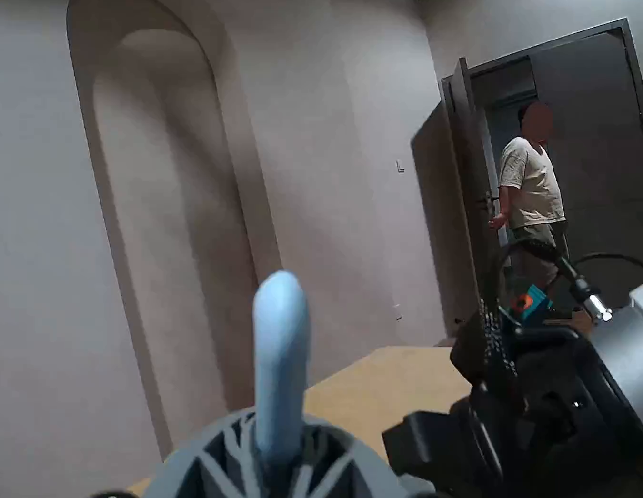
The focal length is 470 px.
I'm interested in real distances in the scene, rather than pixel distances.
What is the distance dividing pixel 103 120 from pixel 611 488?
192.6 centimetres

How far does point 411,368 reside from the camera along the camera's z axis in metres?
0.752

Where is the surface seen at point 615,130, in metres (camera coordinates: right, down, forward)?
(2.262, -0.928, 3.485)

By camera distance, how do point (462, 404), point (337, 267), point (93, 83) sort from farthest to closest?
point (337, 267)
point (93, 83)
point (462, 404)

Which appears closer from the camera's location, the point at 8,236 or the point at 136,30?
the point at 8,236

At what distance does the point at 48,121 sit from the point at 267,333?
1597 millimetres

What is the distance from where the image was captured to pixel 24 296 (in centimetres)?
124.2

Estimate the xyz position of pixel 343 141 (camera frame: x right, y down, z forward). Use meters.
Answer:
(0.125, -0.601, 2.596)

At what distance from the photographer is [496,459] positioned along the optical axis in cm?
17.6

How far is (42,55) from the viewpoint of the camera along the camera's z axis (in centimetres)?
137.6

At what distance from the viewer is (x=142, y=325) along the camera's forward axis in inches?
67.35

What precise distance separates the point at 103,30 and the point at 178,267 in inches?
40.06

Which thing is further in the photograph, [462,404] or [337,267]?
[337,267]

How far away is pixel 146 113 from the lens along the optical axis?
188.2 cm

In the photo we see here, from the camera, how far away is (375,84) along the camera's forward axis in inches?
136.44

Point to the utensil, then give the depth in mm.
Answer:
[282,357], 86 mm

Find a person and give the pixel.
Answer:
(531,184)

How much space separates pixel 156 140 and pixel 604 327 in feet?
6.427

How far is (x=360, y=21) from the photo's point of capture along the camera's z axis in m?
3.445
